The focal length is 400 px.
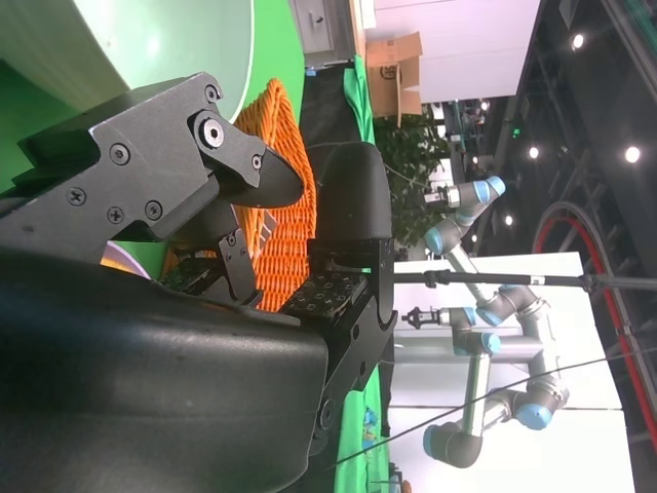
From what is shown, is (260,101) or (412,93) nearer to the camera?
(260,101)

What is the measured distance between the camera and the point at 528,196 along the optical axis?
5800 millimetres

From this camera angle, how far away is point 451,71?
9.160ft

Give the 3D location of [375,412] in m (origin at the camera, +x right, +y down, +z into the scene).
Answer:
(0.109, 0.431, 1.025)

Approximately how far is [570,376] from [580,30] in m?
4.063

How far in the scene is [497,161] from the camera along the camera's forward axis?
19.437ft

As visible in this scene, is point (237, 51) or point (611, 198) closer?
point (237, 51)

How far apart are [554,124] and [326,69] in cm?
479.8

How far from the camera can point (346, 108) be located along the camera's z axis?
126.2cm

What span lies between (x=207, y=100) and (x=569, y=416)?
2.160m

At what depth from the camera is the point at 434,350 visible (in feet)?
5.677

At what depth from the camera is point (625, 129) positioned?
149.09 inches

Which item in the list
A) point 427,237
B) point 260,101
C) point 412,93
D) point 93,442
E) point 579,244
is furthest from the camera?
point 579,244

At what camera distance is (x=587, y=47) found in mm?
4146

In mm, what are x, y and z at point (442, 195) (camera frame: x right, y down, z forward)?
(368, -167, 1334)

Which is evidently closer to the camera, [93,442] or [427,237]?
[93,442]

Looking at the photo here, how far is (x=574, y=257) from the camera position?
2.043m

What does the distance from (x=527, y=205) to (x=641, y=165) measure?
2.150 metres

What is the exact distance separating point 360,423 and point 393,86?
84.23 inches

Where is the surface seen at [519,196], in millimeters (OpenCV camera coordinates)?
(2753, -720, 5839)

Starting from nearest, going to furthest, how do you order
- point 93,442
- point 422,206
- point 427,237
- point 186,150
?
point 93,442 → point 186,150 → point 422,206 → point 427,237

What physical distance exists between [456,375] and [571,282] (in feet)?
3.878

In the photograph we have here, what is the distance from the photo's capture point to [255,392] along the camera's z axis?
9.0 centimetres
